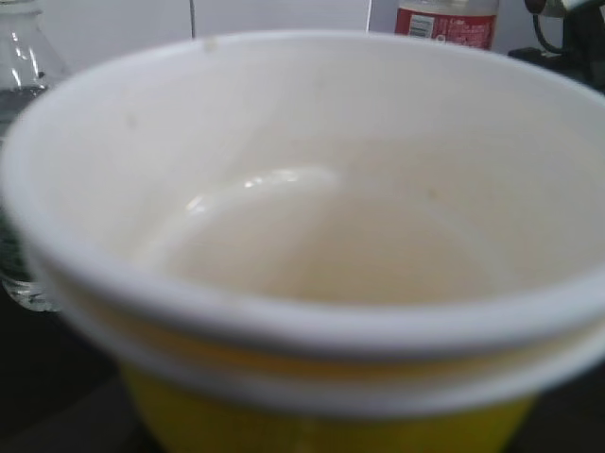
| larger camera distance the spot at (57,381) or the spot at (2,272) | spot at (2,272) |
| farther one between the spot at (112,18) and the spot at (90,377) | spot at (112,18) |
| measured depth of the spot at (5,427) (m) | 0.191 |
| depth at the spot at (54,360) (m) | 0.220 |
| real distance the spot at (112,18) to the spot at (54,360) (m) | 0.359 |
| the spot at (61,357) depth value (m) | 0.222 |
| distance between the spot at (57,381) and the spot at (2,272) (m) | 0.075 |
